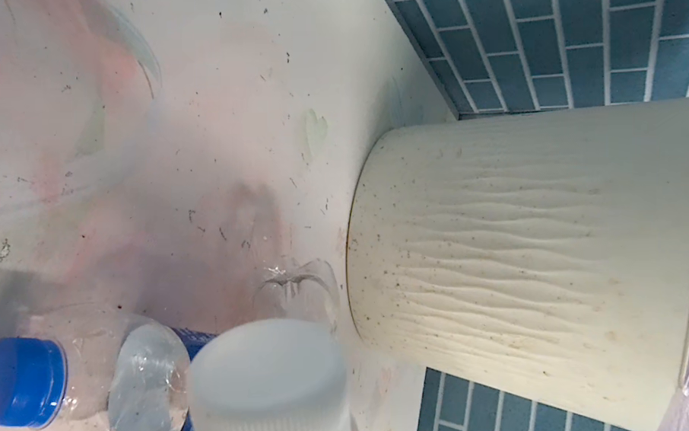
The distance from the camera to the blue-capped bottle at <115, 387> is 0.199 m.
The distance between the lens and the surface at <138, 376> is 0.203 m.
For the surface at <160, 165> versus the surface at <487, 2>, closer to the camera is the surface at <160, 165>.
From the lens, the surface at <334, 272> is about 0.448 m away.
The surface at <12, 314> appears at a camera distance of 0.193 m.
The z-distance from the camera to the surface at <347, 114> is 0.453 m.
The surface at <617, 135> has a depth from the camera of 0.404 m.
